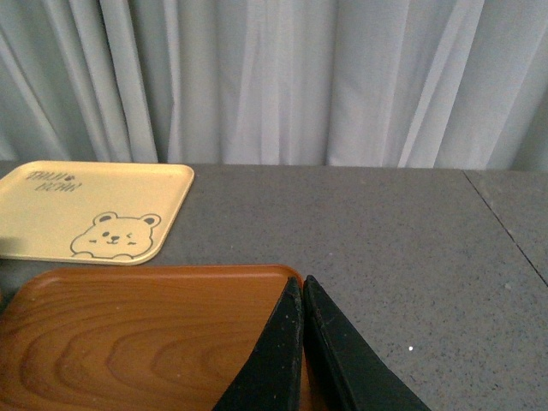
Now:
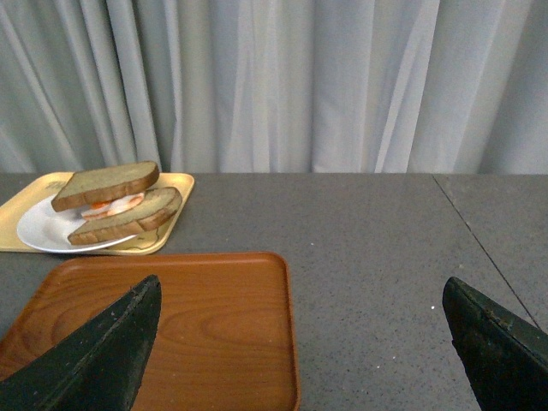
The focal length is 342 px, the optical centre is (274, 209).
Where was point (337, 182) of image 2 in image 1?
[356, 178]
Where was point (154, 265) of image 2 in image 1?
[147, 277]
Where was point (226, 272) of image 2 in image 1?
[231, 289]
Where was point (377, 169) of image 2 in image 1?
[400, 164]
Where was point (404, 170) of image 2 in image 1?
[431, 165]
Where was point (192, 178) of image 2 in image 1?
[191, 170]
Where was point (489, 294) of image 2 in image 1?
[545, 324]
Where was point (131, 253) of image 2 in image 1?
[121, 262]
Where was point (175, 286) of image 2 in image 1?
[171, 305]
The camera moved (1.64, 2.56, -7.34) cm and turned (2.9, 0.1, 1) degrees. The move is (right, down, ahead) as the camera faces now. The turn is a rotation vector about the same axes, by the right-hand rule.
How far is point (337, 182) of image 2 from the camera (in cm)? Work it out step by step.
Match in image 1: (356, 178)
Lens distortion: small
Without the rotation = (356, 178) rotated by (-2.9, -0.1, -1) degrees = (355, 194)
Parallax in x = 355 − 337 = 18 px
Pixels from centre = 355 − 274 = 81 px
Depth = (focal length × move right − pixels from centre × move ahead) / parallax = (342 × 1.64 − 81 × (-7.34)) / 18 = (560.88 − (-594.54)) / 18 = 1155.42 / 18 = 64.2 cm
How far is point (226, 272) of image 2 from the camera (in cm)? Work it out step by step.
Match in image 1: (231, 289)
Lens distortion: small
Without the rotation = (231, 289) rotated by (-2.9, -0.1, -1) degrees = (231, 308)
Parallax in y = 308 − 272 = 36 px
Pixels from centre = 308 − 209 = 99 px
Depth = (focal length × move down − pixels from centre × move ahead) / parallax = (342 × 2.56 − 99 × (-7.34)) / 36 = (875.52 − (-726.66)) / 36 = 1602.18 / 36 = 44.5 cm
